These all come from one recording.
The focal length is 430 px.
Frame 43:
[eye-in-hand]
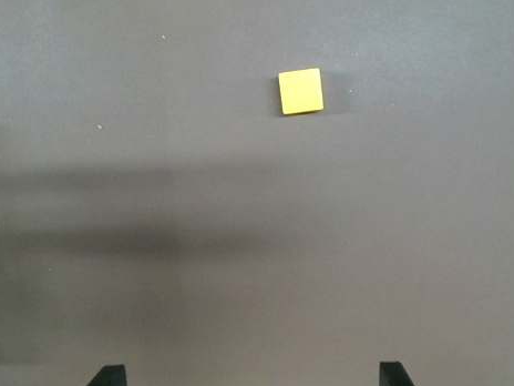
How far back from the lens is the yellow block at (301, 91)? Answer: 530 mm
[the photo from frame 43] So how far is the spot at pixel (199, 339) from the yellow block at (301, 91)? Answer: 409 mm
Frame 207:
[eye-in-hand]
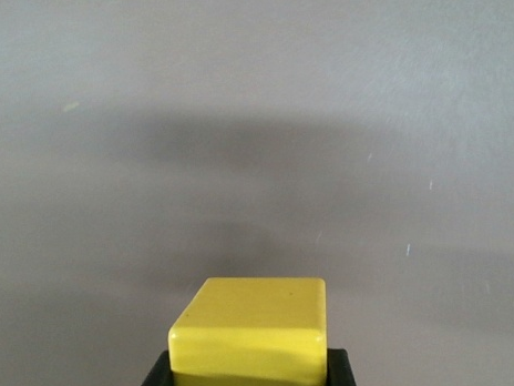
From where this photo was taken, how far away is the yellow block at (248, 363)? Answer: 134 mm
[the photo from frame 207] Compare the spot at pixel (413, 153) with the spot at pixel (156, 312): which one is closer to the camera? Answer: the spot at pixel (413, 153)
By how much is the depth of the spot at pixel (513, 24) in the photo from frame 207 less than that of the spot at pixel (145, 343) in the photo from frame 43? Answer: 445 mm
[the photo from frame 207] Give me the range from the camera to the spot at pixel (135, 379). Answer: 334 mm
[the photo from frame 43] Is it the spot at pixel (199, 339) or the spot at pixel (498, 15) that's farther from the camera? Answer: the spot at pixel (199, 339)
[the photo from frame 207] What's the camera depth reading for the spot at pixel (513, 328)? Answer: 267 mm
